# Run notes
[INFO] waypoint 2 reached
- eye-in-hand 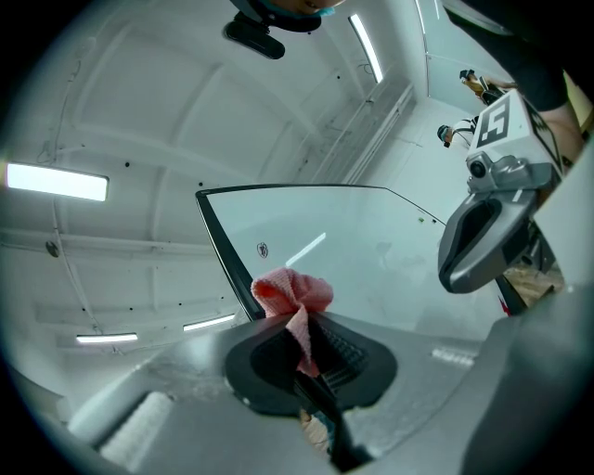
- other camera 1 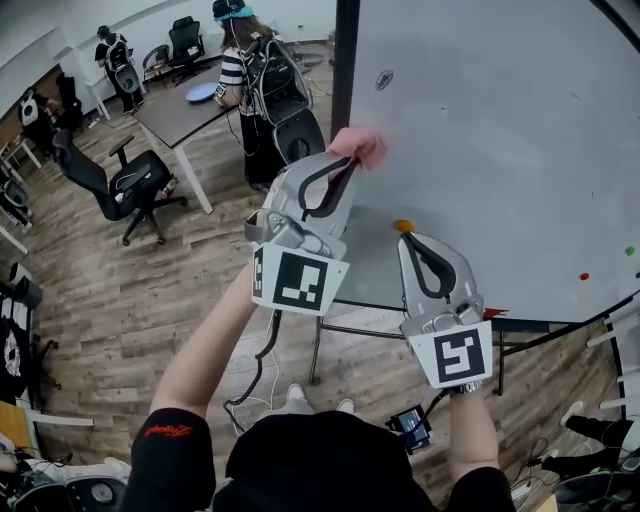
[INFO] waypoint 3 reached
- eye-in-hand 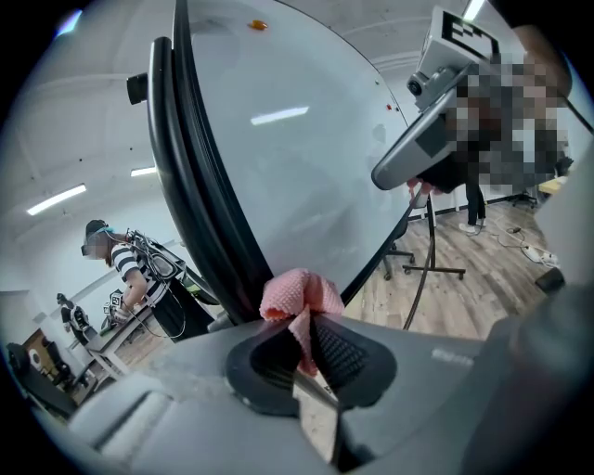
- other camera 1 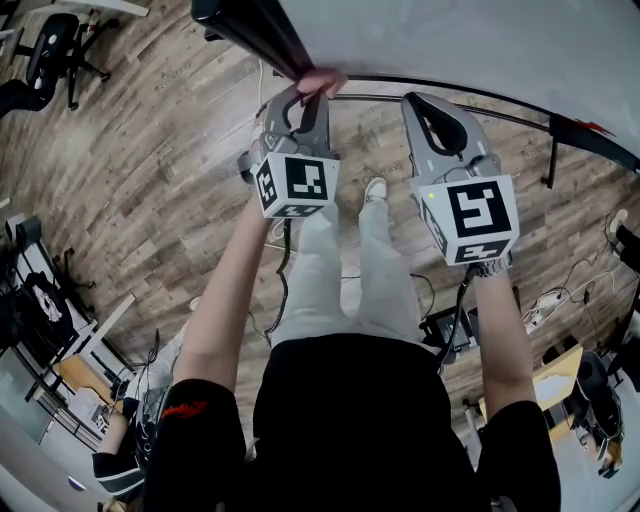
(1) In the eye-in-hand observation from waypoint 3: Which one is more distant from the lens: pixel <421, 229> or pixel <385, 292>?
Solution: pixel <421, 229>
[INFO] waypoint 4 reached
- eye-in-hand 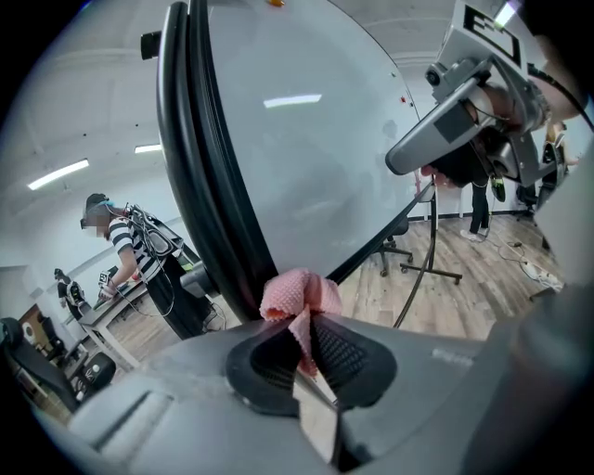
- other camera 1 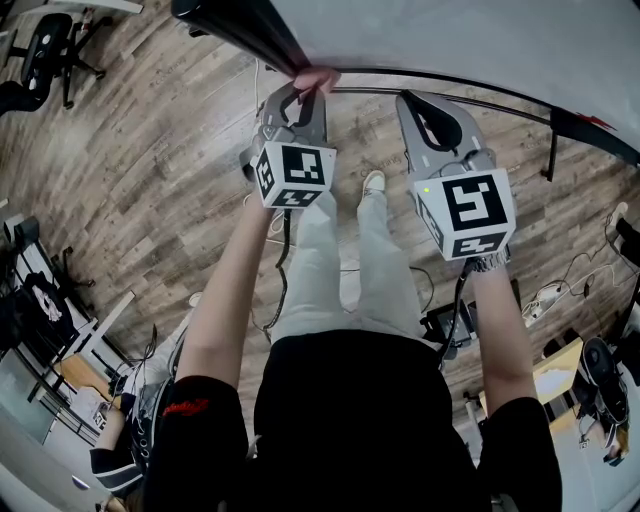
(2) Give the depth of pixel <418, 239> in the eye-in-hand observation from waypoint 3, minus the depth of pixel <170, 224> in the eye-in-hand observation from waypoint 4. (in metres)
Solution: -1.32 metres
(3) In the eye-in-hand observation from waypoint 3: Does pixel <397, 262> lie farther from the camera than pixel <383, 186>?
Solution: yes
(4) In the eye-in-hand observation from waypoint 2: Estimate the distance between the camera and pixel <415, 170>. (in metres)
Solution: around 2.05 metres
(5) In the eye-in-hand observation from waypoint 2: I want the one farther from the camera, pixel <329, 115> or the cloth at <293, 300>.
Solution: pixel <329, 115>
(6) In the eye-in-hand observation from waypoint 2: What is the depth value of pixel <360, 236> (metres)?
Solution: around 0.24 metres
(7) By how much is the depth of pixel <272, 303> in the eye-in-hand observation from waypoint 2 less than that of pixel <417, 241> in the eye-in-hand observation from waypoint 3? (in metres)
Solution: 1.59 metres
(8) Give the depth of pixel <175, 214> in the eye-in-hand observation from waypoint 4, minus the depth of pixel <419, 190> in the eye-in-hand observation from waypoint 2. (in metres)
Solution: 1.03 metres
